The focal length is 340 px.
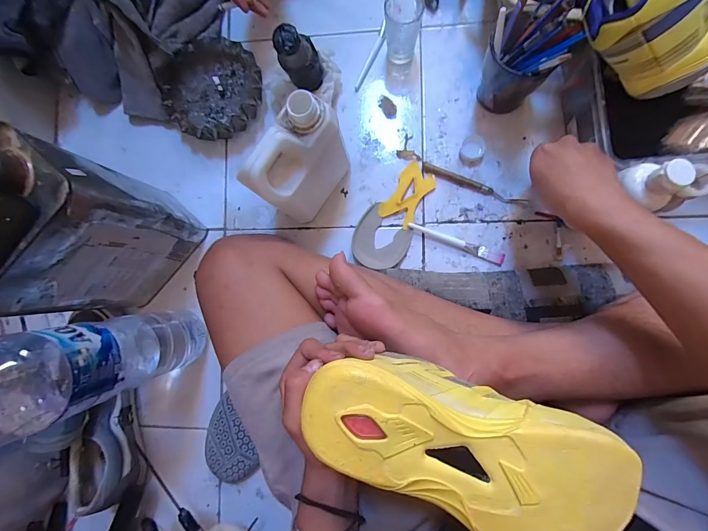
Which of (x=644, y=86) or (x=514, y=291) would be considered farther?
(x=514, y=291)

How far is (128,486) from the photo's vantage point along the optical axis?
471 millimetres

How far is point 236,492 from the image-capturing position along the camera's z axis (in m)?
0.499

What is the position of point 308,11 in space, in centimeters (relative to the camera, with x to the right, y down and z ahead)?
(-7.3, -40.8, 55.4)

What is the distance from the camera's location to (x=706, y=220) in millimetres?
476

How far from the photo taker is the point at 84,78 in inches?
21.50

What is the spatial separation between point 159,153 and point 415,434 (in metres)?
0.564

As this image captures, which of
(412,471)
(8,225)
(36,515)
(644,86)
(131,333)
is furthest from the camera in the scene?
(36,515)

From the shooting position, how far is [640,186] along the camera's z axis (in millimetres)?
348

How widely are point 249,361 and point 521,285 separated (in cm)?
34.2

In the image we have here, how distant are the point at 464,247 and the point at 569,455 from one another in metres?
0.289

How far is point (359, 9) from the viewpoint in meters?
0.549

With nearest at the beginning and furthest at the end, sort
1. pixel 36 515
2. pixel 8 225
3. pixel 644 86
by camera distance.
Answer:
pixel 8 225 → pixel 644 86 → pixel 36 515

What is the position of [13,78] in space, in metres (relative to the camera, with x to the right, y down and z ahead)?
(-0.528, -0.289, 0.534)

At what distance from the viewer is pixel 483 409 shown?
268 mm

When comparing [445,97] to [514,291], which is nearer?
[514,291]

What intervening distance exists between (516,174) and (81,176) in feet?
1.713

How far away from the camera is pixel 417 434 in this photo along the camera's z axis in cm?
24.9

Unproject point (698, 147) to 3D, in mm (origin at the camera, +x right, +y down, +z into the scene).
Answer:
(389, -133, 388)

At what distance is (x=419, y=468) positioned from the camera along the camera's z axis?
0.248m

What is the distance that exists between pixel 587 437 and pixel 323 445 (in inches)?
7.51

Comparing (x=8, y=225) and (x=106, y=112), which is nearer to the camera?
(x=8, y=225)

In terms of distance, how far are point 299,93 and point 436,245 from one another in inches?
10.59
